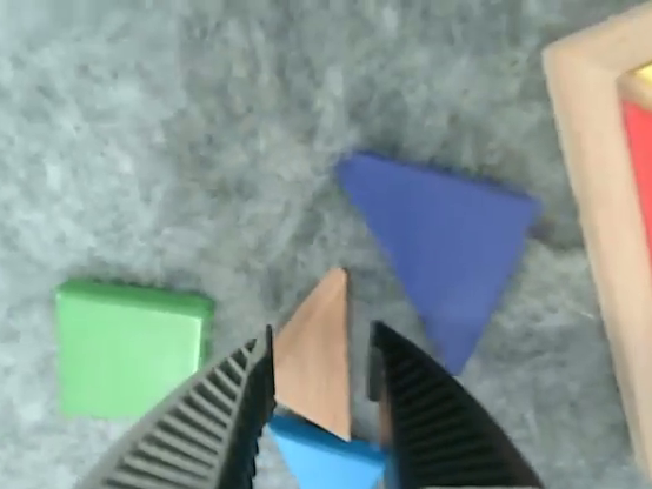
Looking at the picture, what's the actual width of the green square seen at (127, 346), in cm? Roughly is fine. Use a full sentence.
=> Edge to edge, the green square seen at (127, 346) spans 3cm.
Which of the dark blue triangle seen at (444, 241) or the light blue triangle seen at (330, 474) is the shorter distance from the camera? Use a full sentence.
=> Comparing the dark blue triangle seen at (444, 241) and the light blue triangle seen at (330, 474), the smaller distance from the camera belongs to the dark blue triangle.
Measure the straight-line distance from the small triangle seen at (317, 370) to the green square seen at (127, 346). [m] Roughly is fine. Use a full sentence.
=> Measured point to point, the small triangle seen at (317, 370) and the green square seen at (127, 346) are 0.04m apart.
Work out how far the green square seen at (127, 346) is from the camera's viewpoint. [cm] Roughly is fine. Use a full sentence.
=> The green square seen at (127, 346) has a depth from the camera of 12cm.
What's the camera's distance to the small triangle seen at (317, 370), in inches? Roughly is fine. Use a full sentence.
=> Seen from the camera, the small triangle seen at (317, 370) lies at a depth of 5in.
